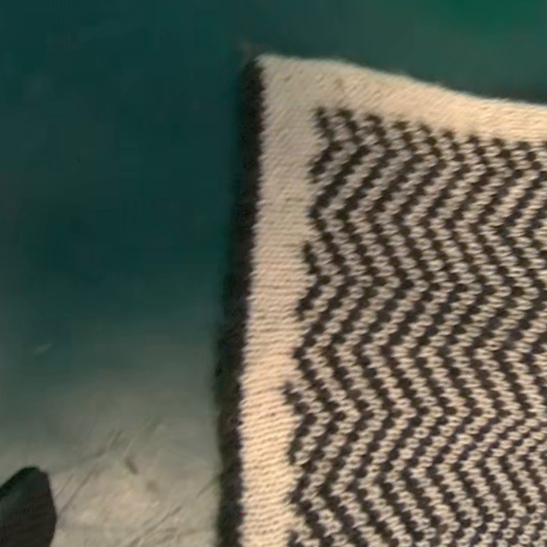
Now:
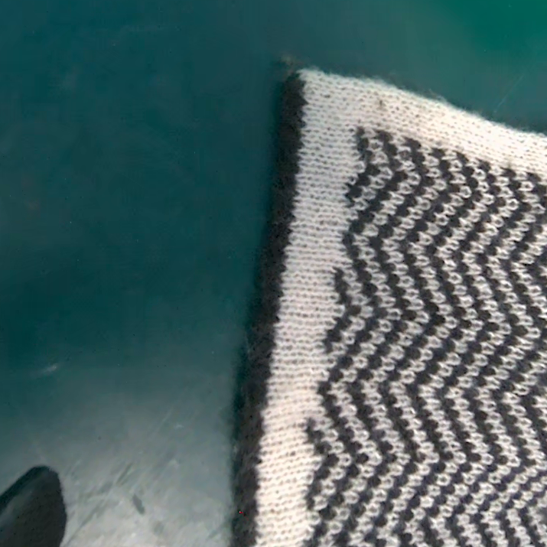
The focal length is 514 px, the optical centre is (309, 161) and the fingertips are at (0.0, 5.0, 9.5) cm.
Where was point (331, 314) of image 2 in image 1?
[301, 284]
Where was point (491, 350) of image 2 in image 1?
[462, 310]
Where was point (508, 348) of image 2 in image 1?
[478, 307]
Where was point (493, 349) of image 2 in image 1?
[463, 308]
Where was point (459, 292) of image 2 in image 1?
[428, 257]
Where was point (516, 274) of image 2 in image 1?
[484, 236]
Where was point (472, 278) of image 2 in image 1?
[440, 243]
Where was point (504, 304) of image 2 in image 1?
[473, 266]
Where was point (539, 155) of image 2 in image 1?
[503, 120]
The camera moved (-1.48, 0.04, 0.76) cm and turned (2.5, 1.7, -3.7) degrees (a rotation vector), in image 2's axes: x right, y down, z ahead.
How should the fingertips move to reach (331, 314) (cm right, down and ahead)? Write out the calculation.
Match in image 1: (301, 284)
Lens distortion: small
Without the rotation = (301, 284) rotated by (-2.5, -1.7, 3.7) degrees = (277, 307)
Disparity in x = 277 - 331 = -54 px
Pixels from centre = 277 - 309 = -32 px
Depth = (focal length × move right - pixels from centre × move ahead) / disparity = (514 × (-1.48) - (-32) × 0.76) / (-54) = (-760.72 - (-24.32)) / (-54) = -736.4 / (-54) = 13.6 cm
Right of the camera ≈ 0.6 cm
Down from the camera ≈ 3.8 cm
From the fingertips = (right, down, depth) - fingertips = (0.6, 3.8, 13.6) - (0.0, 5.0, 9.5) = (0.6, -1.2, 4.1) cm
Would closing now pinch that exact spot? no
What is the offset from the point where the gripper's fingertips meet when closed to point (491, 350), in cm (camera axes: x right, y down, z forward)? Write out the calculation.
Match in image 1: (462, 310)
Lens distortion: small
Without the rotation = (462, 310) rotated by (-2.5, -1.7, 3.7) degrees = (437, 342)
Disparity in x = 437 - 491 = -54 px
Pixels from centre = 437 - 309 = 128 px
Depth = (focal length × move right - pixels from centre × move ahead) / disparity = (514 × (-1.48) - 128 × 0.76) / (-54) = (-760.72 - 97.28) / (-54) = -858 / (-54) = 15.9 cm
Right of the camera ≈ 5.6 cm
Down from the camera ≈ 5.5 cm
From the fingertips = (right, down, depth) - fingertips = (5.6, 5.5, 15.9) - (0.0, 5.0, 9.5) = (5.6, 0.5, 6.4) cm
Would closing now pinch that exact spot? no
